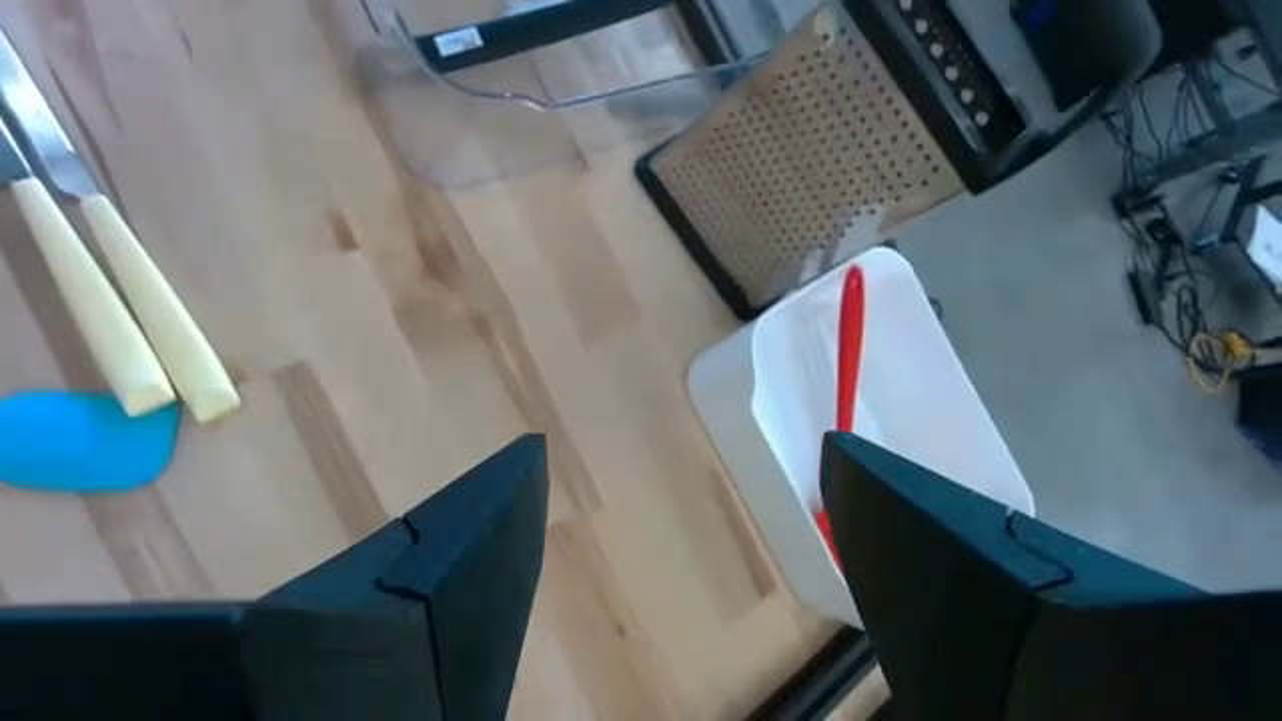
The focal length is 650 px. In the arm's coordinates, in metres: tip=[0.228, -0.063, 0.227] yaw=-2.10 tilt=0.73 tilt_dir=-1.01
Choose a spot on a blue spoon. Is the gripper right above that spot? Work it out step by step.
Blue spoon: at (77, 449)
Spot straight below the gripper: (474, 513)
Error right in the picture ≈ -0.161 m
Error up in the picture ≈ 0.020 m
Picture right, in the arm's axes = (cos(yaw), sin(yaw)) = (cos(-2.10), sin(-2.10)) = (-0.505, -0.863)
Picture up, in the arm's axes = (-sin(yaw), cos(yaw)) = (0.863, -0.505)
Move = error right · picture right + error up · picture up = -0.161 · (-0.505, -0.863) + 0.020 · (0.863, -0.505) = (0.099, 0.129) m
New position = tip + move = (0.228, -0.063) + (0.099, 0.129) = (0.327, 0.066) m
Length of the move = √(0.099² + 0.129²) = 0.163 m
Lined up (within 0.02 m)? 0.163 ≥ 0.02, so no
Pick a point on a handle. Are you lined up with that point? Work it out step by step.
Handle: at (181, 343)
Spot straight below the gripper: (474, 513)
Error right in the picture ≈ -0.133 m
Error up in the picture ≈ 0.067 m
Picture right, in the arm's axes = (cos(yaw), sin(yaw)) = (cos(-2.10), sin(-2.10)) = (-0.505, -0.863)
Picture up, in the arm's axes = (-sin(yaw), cos(yaw)) = (0.863, -0.505)
Move = error right · picture right + error up · picture up = -0.133 · (-0.505, -0.863) + 0.067 · (0.863, -0.505) = (0.125, 0.081) m
New position = tip + move = (0.228, -0.063) + (0.125, 0.081) = (0.353, 0.018) m
Length of the move = √(0.125² + 0.081²) = 0.149 m
Lined up (within 0.02 m)? 0.149 ≥ 0.02, so no
